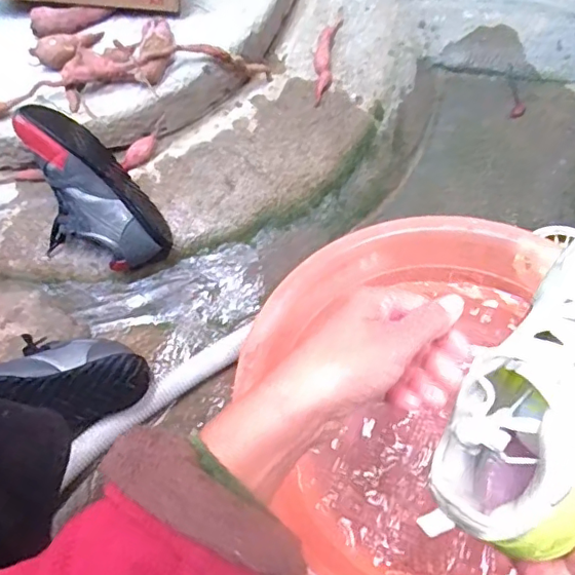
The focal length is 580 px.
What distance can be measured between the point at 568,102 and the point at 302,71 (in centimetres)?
42.7

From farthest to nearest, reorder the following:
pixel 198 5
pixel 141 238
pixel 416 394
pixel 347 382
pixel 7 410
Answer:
pixel 198 5 → pixel 141 238 → pixel 7 410 → pixel 416 394 → pixel 347 382

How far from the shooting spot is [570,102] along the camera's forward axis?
91.6cm

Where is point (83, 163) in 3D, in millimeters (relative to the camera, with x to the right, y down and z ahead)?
(-237, -144, 671)

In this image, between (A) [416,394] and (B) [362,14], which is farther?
(B) [362,14]

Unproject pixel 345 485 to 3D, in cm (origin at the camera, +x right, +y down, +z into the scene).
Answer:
(6.4, 21.9, 63.9)

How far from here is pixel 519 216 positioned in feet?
2.824

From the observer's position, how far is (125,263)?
2.386ft

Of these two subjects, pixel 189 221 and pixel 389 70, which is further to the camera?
pixel 389 70

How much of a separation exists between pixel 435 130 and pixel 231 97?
331mm

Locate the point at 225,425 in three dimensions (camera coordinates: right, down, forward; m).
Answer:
(-0.031, 0.068, 0.284)

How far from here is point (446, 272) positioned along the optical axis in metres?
0.731

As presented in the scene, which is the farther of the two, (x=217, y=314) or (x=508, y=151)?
(x=508, y=151)

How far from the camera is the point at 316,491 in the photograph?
0.633 metres

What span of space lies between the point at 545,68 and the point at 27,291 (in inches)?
34.52

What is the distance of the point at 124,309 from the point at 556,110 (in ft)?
2.395

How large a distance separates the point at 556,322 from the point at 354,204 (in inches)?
21.09

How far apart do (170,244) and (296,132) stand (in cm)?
24.7

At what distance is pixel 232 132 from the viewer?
0.828 m

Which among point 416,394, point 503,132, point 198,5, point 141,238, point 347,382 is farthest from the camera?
point 503,132

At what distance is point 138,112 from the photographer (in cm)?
75.8

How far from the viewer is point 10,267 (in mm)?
763

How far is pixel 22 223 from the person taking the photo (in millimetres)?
771
